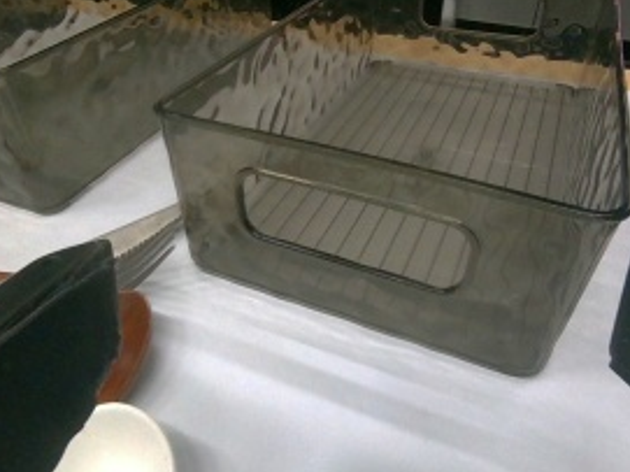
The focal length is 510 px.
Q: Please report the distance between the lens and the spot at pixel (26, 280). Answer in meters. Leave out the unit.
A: 0.071
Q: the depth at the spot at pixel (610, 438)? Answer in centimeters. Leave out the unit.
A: 16.4
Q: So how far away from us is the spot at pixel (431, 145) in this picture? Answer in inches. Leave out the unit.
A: 11.8
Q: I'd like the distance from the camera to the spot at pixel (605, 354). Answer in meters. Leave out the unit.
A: 0.188
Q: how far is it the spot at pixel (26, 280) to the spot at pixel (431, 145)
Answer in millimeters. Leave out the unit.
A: 260
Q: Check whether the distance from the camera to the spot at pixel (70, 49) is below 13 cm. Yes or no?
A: no
